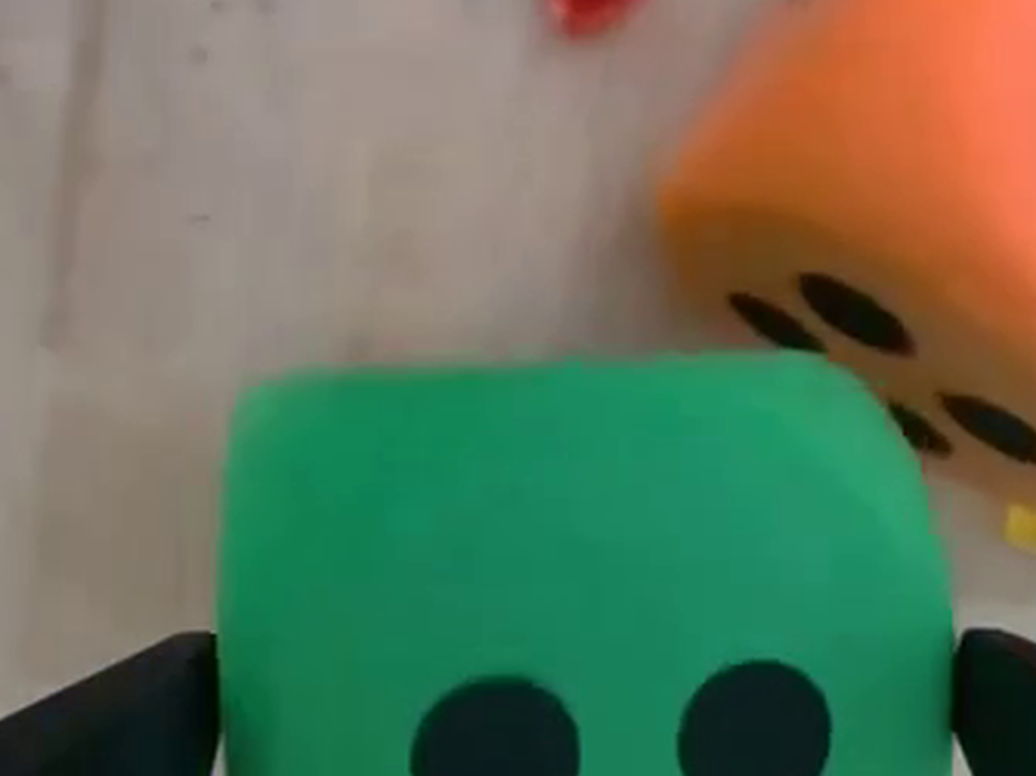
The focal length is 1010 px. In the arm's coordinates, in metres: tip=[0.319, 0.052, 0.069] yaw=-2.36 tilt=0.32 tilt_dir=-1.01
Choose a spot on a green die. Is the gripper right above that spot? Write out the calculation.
Green die: at (573, 728)
Going straight down, the gripper lands at: (585, 679)
Gap right in the image ≈ -0.004 m
Gap up in the image ≈ -0.001 m
Image right, in the arm's axes = (cos(yaw), sin(yaw)) = (cos(-2.36), sin(-2.36)) = (-0.710, -0.704)
Image up, in the arm's axes = (-sin(yaw), cos(yaw)) = (0.704, -0.710)
Move = gap right · image right + gap up · image up = -0.004 · (-0.710, -0.704) + (-0.001) · (0.704, -0.710) = (0.002, 0.004) m
New position = tip + move = (0.319, 0.052) + (0.002, 0.004) = (0.321, 0.056) m
Length of the move = √(0.002² + 0.004²) = 0.004 m
Lined up (within 0.02 m)? 0.004 < 0.02, so yes
